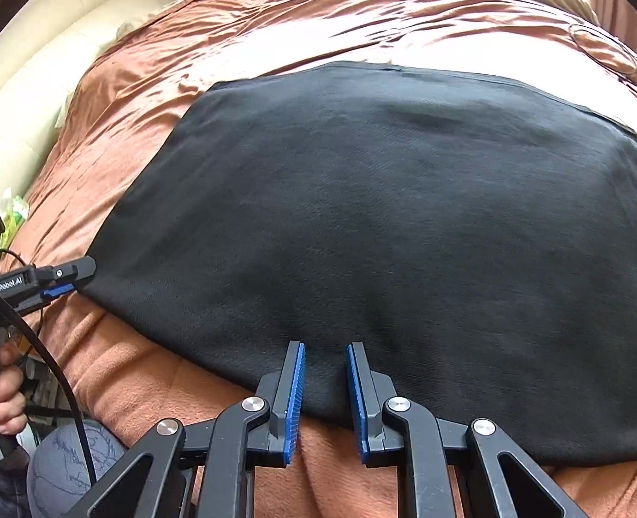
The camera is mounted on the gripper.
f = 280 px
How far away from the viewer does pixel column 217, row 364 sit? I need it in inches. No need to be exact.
5 inches.
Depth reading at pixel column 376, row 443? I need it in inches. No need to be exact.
3 inches.
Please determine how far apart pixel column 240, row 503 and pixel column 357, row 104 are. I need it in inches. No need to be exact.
9 inches.
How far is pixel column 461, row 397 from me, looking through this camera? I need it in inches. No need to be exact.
4 inches.
